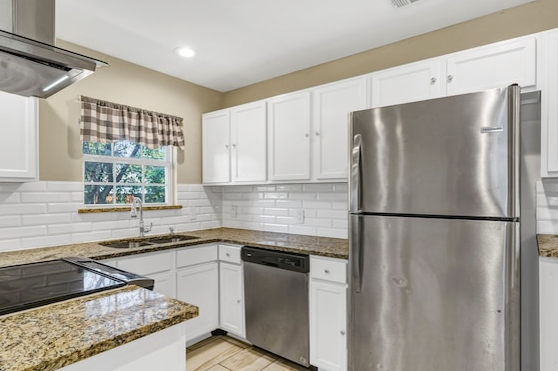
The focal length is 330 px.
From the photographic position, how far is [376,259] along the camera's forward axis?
1889mm

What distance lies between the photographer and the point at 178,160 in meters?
3.40

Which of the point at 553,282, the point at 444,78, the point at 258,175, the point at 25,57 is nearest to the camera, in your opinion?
the point at 25,57

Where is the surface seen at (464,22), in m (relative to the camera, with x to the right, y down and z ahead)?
(1.29, -1.13, 2.39)

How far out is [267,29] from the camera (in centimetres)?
246

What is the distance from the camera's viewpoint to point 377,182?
1904 millimetres

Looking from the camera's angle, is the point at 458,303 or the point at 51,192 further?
the point at 51,192

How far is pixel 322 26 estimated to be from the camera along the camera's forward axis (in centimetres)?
243

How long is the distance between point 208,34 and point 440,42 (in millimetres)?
1695

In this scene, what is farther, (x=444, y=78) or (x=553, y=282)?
(x=444, y=78)

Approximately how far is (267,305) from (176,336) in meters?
1.59

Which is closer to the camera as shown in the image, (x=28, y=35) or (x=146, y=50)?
(x=28, y=35)

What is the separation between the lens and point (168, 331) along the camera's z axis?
1.01m

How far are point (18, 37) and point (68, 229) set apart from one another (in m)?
1.77

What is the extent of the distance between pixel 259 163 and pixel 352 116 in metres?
1.23

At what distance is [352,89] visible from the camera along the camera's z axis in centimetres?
251

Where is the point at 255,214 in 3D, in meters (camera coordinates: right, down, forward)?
(-0.24, 0.31, 3.51)

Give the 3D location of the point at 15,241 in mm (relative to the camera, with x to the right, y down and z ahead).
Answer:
(-1826, 389, 2260)

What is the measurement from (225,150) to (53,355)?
272 centimetres

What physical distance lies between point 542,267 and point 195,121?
310 centimetres

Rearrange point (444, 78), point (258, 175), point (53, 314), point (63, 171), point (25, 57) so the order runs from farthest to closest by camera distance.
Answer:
point (258, 175) → point (63, 171) → point (444, 78) → point (25, 57) → point (53, 314)

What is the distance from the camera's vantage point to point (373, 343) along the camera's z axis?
189 cm

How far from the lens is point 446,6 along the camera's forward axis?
220 centimetres
